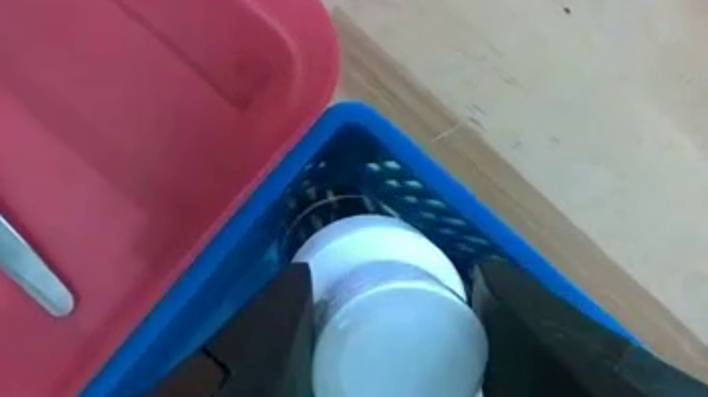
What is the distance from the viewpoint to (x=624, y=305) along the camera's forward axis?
0.716 feet

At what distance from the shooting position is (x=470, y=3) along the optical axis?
0.661ft

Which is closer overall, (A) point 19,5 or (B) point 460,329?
(B) point 460,329

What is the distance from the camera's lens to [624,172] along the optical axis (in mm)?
211

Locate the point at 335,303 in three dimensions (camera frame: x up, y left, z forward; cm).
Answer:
(-1.6, 0.3, 9.8)

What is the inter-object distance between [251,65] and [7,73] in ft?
0.247

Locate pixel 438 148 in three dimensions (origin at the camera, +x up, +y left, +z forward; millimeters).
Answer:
(16, -27, 208)

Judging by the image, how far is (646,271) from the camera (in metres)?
0.217

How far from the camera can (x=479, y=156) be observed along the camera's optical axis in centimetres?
20.9

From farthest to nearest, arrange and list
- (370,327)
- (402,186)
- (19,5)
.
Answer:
(19,5), (402,186), (370,327)

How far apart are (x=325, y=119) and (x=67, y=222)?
0.110 metres

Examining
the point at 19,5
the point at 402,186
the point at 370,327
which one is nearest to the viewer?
the point at 370,327

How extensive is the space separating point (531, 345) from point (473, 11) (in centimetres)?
14.3

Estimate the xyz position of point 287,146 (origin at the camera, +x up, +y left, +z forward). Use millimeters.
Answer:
(16, 21, 205)

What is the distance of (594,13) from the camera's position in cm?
20.3

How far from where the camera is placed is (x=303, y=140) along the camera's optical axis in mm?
142

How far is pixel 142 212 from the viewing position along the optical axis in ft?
0.682

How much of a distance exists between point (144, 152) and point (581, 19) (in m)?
0.143

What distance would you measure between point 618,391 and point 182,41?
0.170m

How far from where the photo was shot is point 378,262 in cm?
10.9

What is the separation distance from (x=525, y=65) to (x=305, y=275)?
0.439 feet

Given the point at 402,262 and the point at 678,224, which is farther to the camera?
the point at 678,224

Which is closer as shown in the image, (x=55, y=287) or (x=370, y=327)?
(x=370, y=327)
